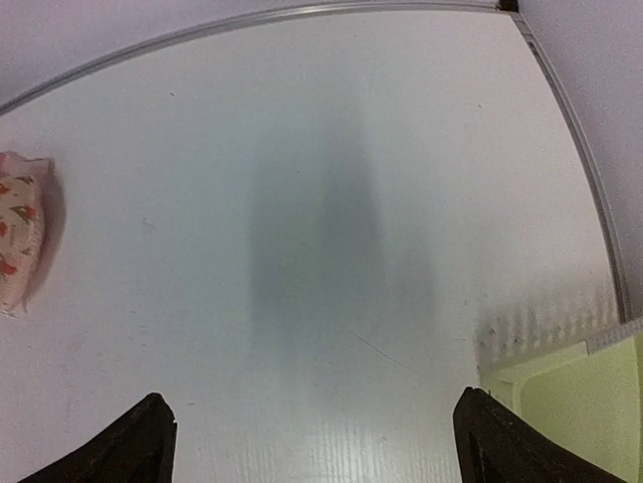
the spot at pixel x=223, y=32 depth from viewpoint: 16.1 inches.
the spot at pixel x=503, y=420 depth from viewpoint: 2.8 inches.
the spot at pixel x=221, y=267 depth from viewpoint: 12.3 inches.
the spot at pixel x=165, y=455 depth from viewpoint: 3.5 inches.
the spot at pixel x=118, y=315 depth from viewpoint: 12.2 inches.
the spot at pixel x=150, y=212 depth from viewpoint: 13.3 inches.
